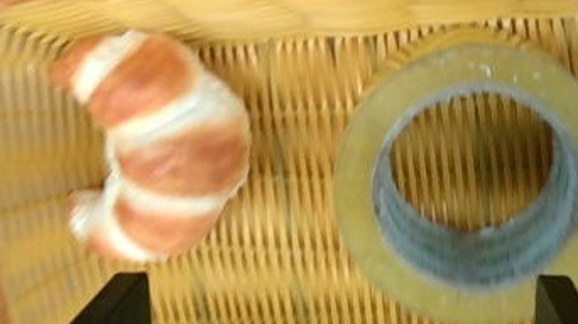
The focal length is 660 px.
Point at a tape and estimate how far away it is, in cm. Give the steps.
Location: (448, 274)
Opposite edges: (429, 315), (534, 50)
Apparent size = √((534 − 429)² + (315 − 50)²) = 285 px
Real size ≈ 11.2 cm
Distance = focal length × real size / apparent size = 660 × 11.2 / 285 = 25.9 cm
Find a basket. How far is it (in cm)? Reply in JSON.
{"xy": [267, 302], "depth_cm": 30.9}
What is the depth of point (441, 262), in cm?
26.7
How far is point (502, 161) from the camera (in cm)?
29.4
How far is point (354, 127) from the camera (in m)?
0.242
